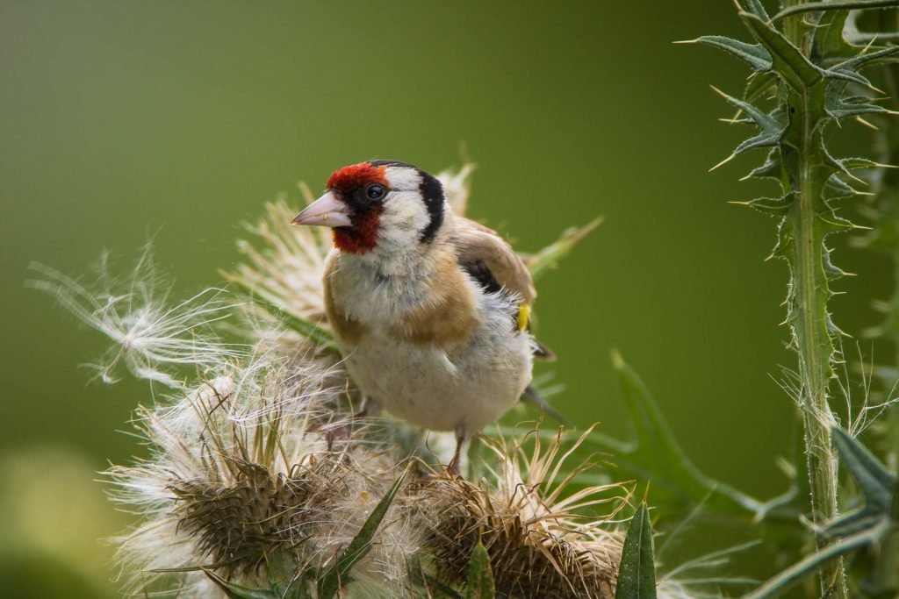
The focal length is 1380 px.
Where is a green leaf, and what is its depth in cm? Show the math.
Position in the image: (666, 455)
Endpoints: (612, 354), (749, 516)
Span in the image = sqrt((749 - 612)^2 + (516 - 354)^2) = 212 px
Real span ≈ 4.4 cm
Depth = focal length * real span / span in the image = 1380 * 4.4 / 212 = 28.6 cm
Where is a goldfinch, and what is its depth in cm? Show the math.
Position in the image: (422, 300)
Endpoints: (352, 165), (487, 421)
Span in the image = sqrt((487 - 352)^2 + (421 - 165)^2) = 289 px
Real span ≈ 5.9 cm
Depth = focal length * real span / span in the image = 1380 * 5.9 / 289 = 28.2 cm
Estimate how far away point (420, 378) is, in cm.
27.5
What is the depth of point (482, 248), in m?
0.296
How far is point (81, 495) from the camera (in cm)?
29.7
